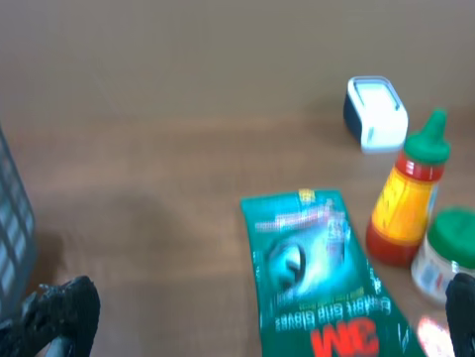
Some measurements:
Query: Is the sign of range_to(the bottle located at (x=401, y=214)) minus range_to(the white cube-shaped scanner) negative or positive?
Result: Negative
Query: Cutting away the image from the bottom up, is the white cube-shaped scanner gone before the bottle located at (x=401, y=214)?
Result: No
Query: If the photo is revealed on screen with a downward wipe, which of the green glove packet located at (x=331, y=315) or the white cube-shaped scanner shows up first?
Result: The white cube-shaped scanner
